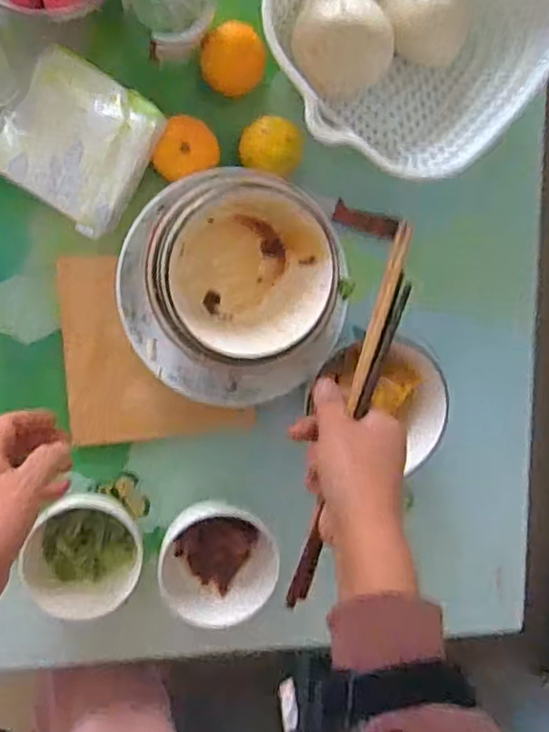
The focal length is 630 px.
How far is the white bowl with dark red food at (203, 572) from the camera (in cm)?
56.5
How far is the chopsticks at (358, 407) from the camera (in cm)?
44.5
